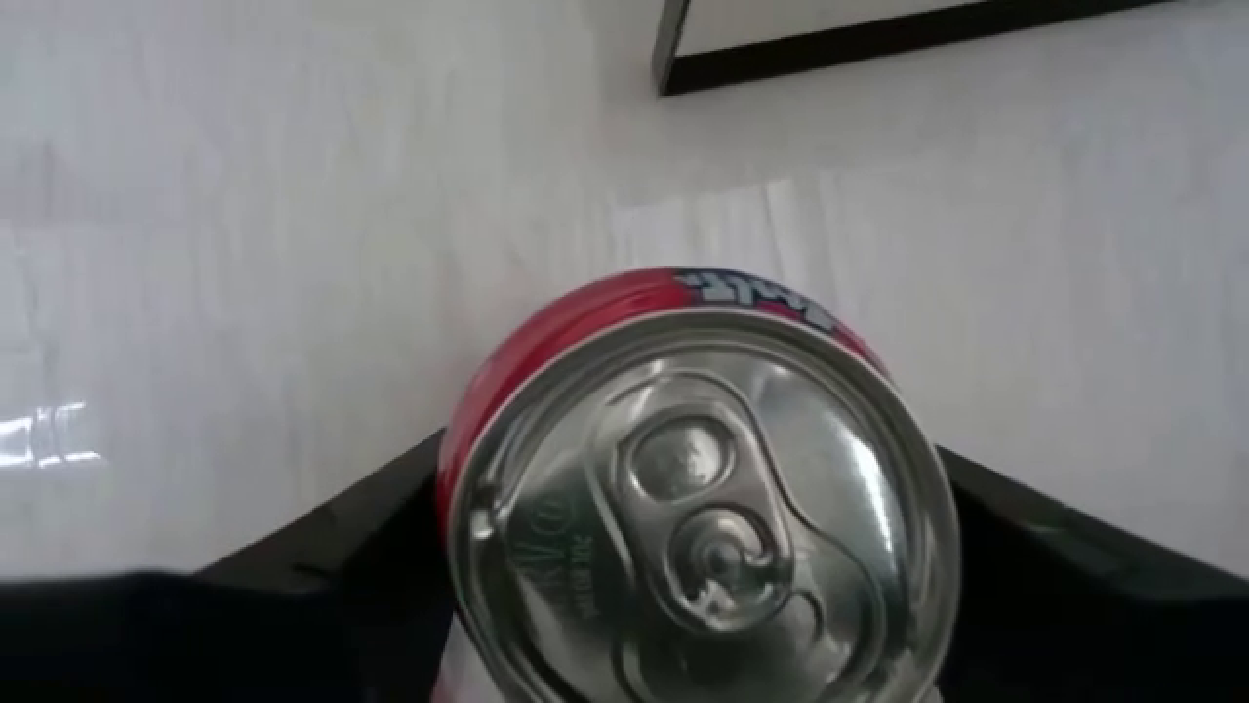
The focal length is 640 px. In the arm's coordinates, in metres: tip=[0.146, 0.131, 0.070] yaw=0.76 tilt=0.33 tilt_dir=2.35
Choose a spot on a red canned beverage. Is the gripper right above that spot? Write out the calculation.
Red canned beverage: pixel (705, 510)
Going straight down, the gripper lands at: (684, 454)
Gap right in the picture ≈ -0.001 m
Gap up in the picture ≈ 0.001 m
Picture right, in the arm's axes = (cos(yaw), sin(yaw)) = (cos(0.76), sin(0.76)) = (0.725, 0.689)
Picture up, in the arm's axes = (-sin(yaw), cos(yaw)) = (-0.689, 0.725)
Move = gap right × picture right + gap up × picture up = -0.001 × (0.725, 0.689) + 0.001 × (-0.689, 0.725) = (-0.001, 0.000) m
New position = tip + move = (0.146, 0.131) + (-0.001, 0.000) = (0.145, 0.131) m
Length of the move = √((-0.001)² + 0.000²) = 0.001 m
Lined up (within 0.02 m)? 0.001 < 0.02, so yes
